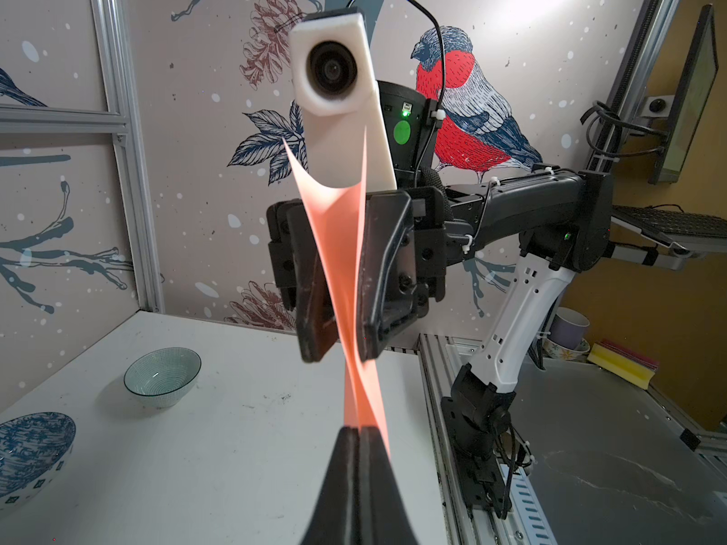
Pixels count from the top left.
Give the depth of the spot at (570, 450) relative to the camera. 57.0 cm
So how far is the spot at (656, 426) from the spot at (699, 352)? 43.6 cm
I want to know how far the spot at (656, 426) is from the camera. 65.0 cm
